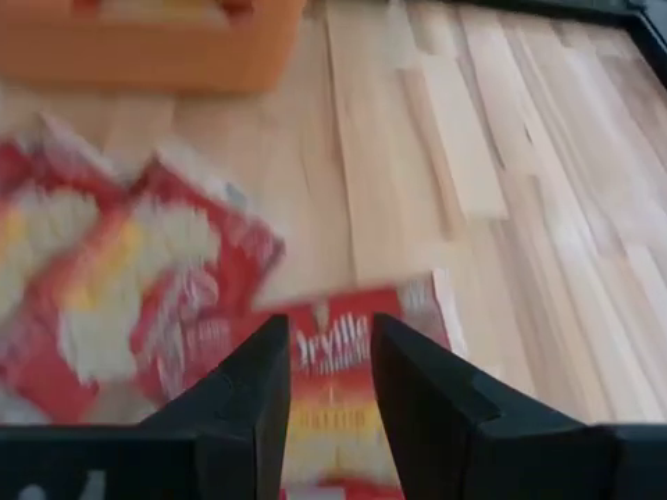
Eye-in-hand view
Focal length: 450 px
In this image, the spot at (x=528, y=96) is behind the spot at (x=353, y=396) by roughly 228 mm.
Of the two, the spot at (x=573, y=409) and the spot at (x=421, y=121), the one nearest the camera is the spot at (x=573, y=409).
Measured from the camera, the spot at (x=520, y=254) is 357 mm away.
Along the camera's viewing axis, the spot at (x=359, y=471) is 226 mm out.
